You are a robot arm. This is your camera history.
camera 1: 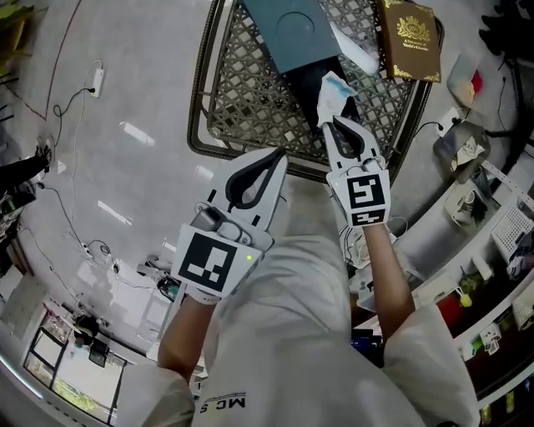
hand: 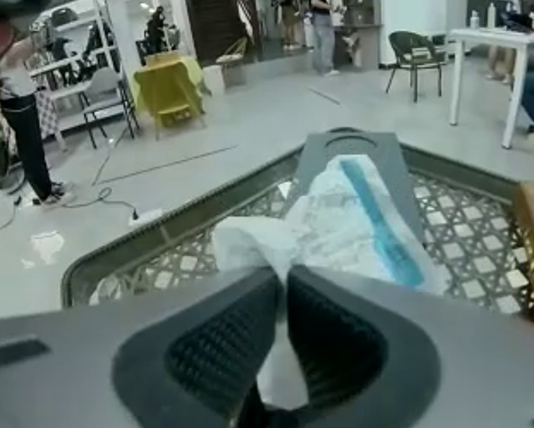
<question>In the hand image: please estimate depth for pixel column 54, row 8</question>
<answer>7.5 feet</answer>
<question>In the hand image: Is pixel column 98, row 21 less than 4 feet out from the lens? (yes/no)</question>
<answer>No</answer>
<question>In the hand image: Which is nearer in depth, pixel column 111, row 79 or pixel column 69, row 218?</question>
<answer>Pixel column 69, row 218</answer>
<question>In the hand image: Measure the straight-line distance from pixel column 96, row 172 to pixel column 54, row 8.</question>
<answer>9.4 feet</answer>
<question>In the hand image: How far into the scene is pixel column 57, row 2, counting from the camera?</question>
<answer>7.2 feet</answer>
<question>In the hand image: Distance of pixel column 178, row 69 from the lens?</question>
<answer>6.9 feet</answer>
